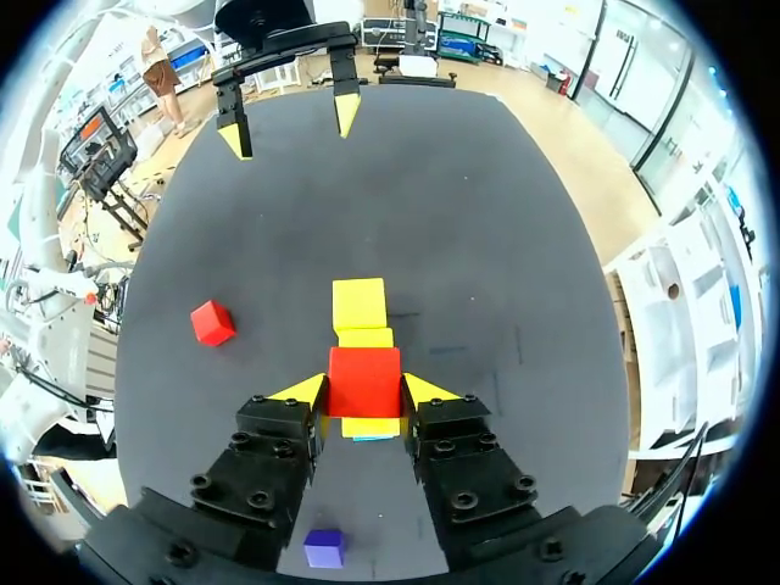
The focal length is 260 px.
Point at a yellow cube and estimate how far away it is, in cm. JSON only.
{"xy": [358, 299], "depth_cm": 14.9}
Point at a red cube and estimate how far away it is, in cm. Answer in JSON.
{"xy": [212, 323], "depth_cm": 20.4}
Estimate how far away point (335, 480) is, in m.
0.17
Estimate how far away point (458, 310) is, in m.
0.23
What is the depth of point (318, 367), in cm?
21.7
